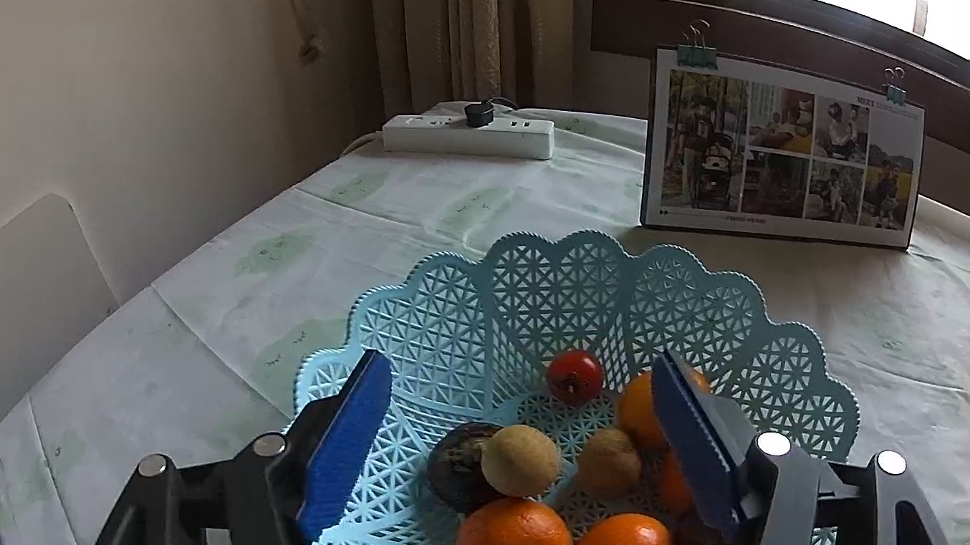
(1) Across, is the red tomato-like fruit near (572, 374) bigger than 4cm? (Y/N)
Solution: N
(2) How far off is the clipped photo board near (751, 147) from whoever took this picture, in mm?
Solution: 308mm
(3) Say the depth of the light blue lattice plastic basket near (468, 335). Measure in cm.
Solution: 21.0cm
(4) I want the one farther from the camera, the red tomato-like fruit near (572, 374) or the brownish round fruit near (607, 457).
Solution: the red tomato-like fruit
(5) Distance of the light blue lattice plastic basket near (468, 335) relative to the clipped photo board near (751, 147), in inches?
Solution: 10.2in
